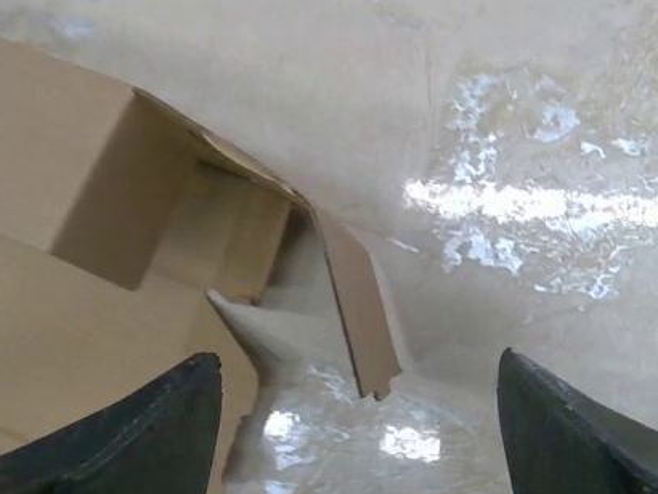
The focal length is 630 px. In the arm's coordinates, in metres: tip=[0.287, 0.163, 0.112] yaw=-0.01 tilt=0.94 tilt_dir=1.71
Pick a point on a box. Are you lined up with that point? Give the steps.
Box: pixel (40, 223)
Going straight down, the gripper lands at: (410, 346)
Gap right in the picture ≈ -0.078 m
Gap up in the picture ≈ 0.035 m
Picture right, in the arm's axes = (cos(yaw), sin(yaw)) = (cos(-0.01), sin(-0.01)) = (1.000, -0.010)
Picture up, in the arm's axes = (-sin(yaw), cos(yaw)) = (0.010, 1.000)
Move = gap right × picture right + gap up × picture up = -0.078 × (1.000, -0.010) + 0.035 × (0.010, 1.000) = (-0.078, 0.036) m
New position = tip + move = (0.287, 0.163) + (-0.078, 0.036) = (0.209, 0.199) m
Length of the move = √((-0.078)² + 0.036²) = 0.086 m
Lined up (within 0.02 m)? 0.086 ≥ 0.02, so no
